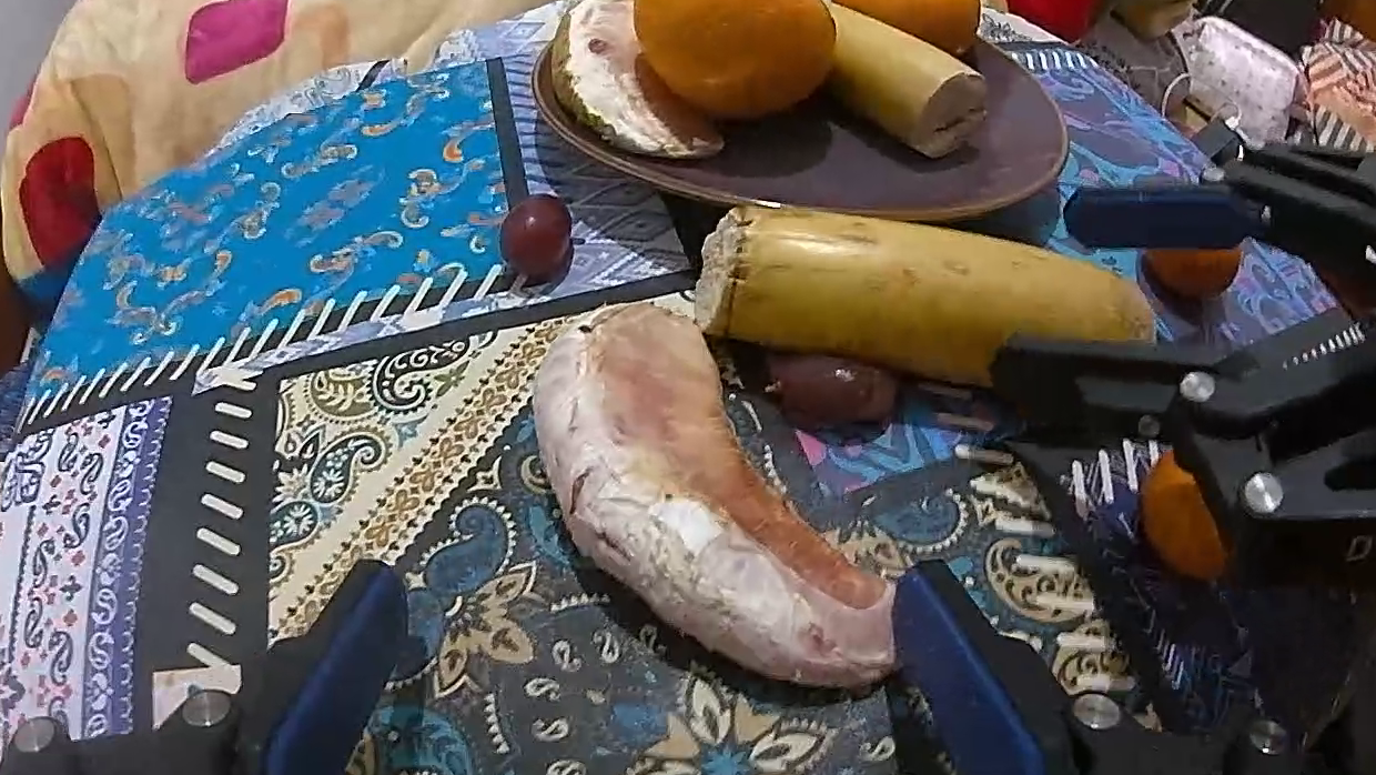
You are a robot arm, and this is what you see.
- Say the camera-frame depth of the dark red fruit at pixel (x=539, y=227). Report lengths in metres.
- 0.178 m
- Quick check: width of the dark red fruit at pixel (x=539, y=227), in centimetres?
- 1.9 cm
